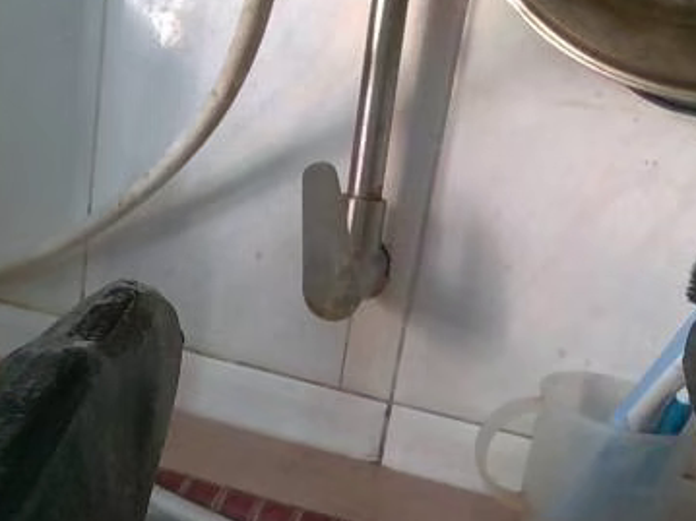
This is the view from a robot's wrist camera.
Prompt: From this vantage point, how far off is the spot at (196, 260)? Roughly is fine. Write numbers in words.
Response: Forty-four centimetres

Prompt: Work out how far the spot at (444, 487) is from the camera's viewpoint. Roughly is fine. Write numbers in words.
Response: Forty-one centimetres

Prompt: I'm trying to figure out if the spot at (175, 190) or the spot at (658, 438) is closer to the camera. Which?
Response: The spot at (658, 438)

Prompt: What's the straight distance from the spot at (196, 260) over to the spot at (487, 295)? Roughly is fine. Write numbers in words.
Response: Sixteen centimetres

Prompt: Tell me the distance from the camera to the spot at (326, 214). Roughly is fine. Write numbers in words.
Response: Thirty-four centimetres

